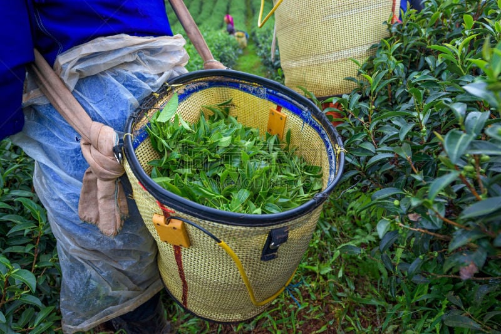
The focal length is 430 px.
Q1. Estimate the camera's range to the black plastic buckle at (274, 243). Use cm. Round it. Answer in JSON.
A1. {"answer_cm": 74}

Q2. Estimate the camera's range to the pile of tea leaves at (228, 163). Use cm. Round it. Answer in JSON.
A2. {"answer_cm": 93}

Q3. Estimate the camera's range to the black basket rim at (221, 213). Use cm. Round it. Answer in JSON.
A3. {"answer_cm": 70}

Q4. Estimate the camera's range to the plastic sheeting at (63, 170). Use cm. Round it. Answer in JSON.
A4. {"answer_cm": 94}

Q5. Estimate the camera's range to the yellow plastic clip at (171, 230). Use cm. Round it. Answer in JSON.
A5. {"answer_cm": 75}

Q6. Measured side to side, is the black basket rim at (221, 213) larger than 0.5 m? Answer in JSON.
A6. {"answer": false}

